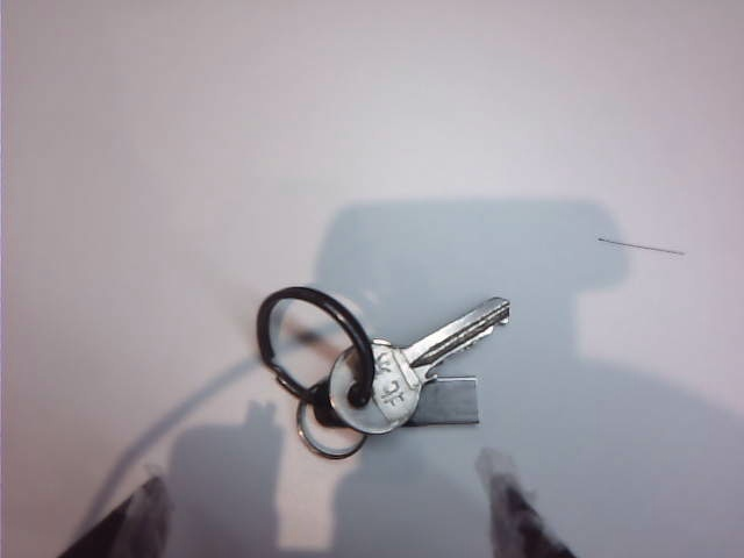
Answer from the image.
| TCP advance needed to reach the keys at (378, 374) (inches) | 1.6 |
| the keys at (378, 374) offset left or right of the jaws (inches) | right 0.3 |
